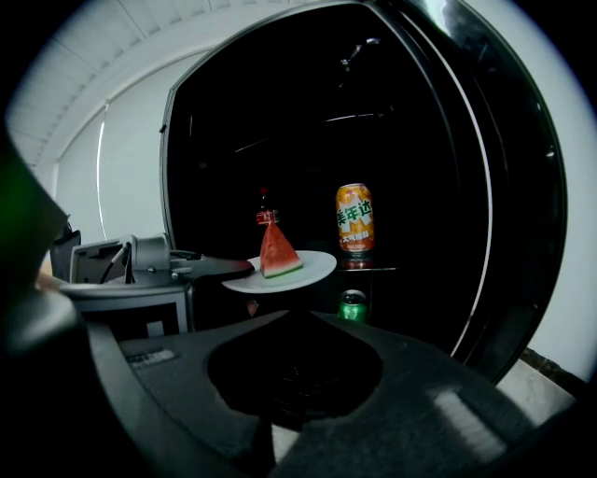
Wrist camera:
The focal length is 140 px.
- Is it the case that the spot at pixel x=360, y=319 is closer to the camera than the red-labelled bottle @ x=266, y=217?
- Yes.
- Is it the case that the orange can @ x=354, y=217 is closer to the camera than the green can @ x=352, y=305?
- Yes.
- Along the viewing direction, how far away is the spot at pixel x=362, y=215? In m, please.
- Its depth is about 0.206 meters.
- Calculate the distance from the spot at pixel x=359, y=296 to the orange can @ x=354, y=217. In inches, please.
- My estimate is 6.2 inches.
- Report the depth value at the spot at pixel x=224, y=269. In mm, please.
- Its depth is about 142 millimeters.
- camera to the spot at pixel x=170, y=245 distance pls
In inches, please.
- Maybe 6.5 inches.
